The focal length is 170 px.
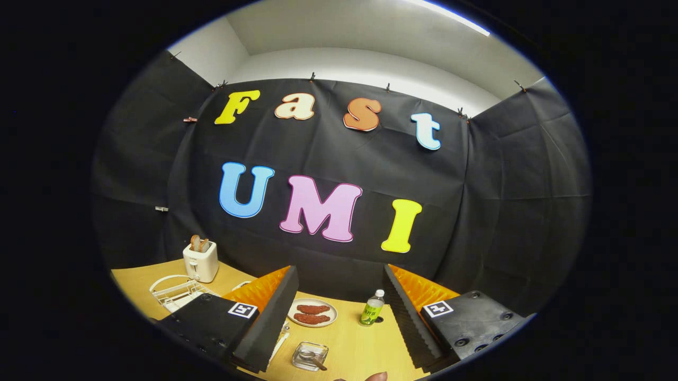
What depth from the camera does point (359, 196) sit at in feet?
2.612

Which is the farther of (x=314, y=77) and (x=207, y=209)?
(x=314, y=77)

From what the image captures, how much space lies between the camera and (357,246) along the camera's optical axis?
2.556ft

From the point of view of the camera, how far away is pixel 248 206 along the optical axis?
30.41 inches

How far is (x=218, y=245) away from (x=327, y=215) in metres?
0.663

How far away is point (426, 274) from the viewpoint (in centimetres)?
80.1

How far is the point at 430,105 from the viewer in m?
0.859

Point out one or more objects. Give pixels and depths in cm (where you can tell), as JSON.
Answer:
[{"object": "tabletop", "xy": [365, 349]}, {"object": "white wire dish rack", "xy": [177, 292]}, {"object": "white toaster", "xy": [201, 261]}, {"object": "green bottle", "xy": [373, 311], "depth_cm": 45.9}, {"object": "small clear glass dish", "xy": [310, 355]}]

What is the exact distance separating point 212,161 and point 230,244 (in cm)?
55.0

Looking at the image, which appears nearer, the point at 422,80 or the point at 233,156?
the point at 233,156

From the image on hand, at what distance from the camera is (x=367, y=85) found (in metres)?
0.844

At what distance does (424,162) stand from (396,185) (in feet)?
0.735

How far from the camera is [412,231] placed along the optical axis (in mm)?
801

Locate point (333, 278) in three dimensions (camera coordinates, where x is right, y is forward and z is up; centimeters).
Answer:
(-4.9, 76.1, -45.5)

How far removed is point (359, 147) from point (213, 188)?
32.58 inches

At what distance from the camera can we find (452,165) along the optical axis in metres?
0.833

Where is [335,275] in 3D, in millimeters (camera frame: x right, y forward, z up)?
(-38, 763, -437)
